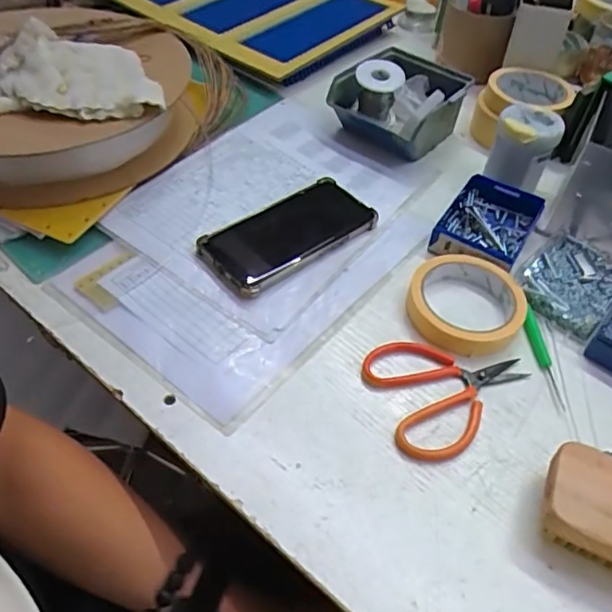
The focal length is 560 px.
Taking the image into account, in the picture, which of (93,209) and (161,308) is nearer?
(161,308)

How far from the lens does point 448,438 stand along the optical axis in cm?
40.4

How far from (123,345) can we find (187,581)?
0.596 feet

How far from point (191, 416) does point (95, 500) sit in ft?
0.28

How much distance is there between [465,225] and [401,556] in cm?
32.7

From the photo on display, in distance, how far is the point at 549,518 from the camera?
1.120ft

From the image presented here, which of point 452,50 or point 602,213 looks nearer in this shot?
point 602,213

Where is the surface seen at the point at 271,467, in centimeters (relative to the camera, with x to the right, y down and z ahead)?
(-2.4, 11.1, 38.4)

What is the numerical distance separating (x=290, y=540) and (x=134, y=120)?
401 mm

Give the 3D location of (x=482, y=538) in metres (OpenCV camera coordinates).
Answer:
(0.113, 0.150, 0.360)

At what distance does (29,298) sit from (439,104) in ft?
1.50

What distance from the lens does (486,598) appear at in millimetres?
335

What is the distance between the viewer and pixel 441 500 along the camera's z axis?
1.231ft

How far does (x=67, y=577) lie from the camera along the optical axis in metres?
0.40

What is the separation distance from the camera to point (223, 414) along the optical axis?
0.41 m

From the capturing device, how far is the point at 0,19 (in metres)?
0.69

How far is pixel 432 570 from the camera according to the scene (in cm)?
34.4

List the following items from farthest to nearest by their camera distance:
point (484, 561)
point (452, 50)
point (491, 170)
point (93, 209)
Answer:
point (452, 50) > point (491, 170) > point (93, 209) > point (484, 561)

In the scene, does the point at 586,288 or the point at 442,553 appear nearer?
the point at 442,553

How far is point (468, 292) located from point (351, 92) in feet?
0.98

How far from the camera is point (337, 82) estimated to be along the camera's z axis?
2.136 feet

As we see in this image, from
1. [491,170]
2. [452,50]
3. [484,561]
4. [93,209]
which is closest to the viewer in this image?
[484,561]

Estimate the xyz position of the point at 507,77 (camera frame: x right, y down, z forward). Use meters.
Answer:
(0.244, -0.277, 0.680)
